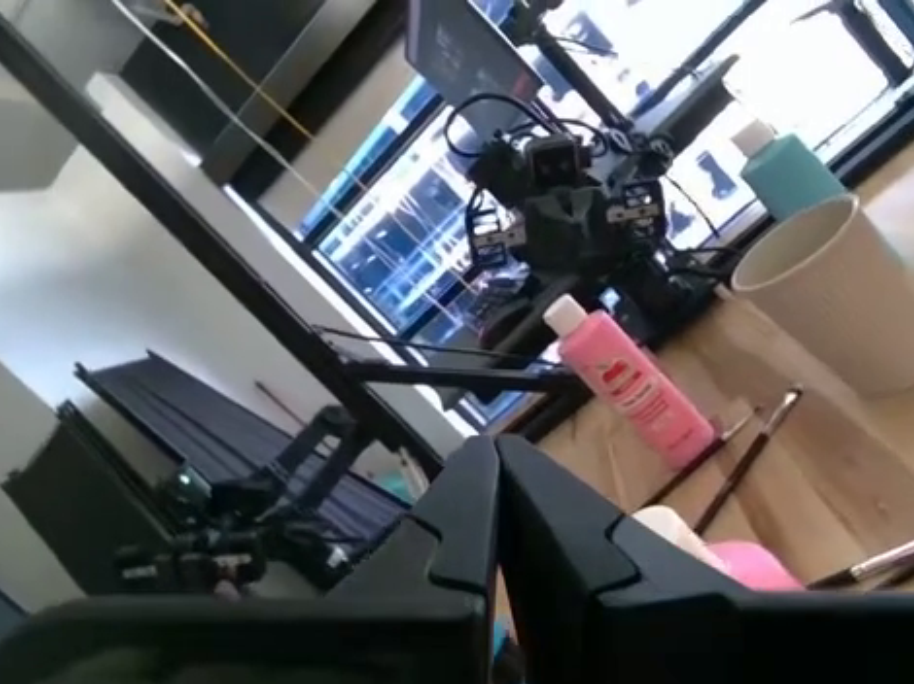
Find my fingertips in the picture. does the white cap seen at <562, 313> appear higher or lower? Higher.
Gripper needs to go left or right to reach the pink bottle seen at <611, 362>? Right.
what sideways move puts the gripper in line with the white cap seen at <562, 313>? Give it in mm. Right 80 mm.
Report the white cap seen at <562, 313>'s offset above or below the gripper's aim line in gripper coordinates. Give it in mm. Down 89 mm.
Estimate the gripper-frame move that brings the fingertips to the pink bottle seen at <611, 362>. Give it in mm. Right 115 mm, down 121 mm and forward 349 mm.
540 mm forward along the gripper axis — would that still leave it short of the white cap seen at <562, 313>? No.
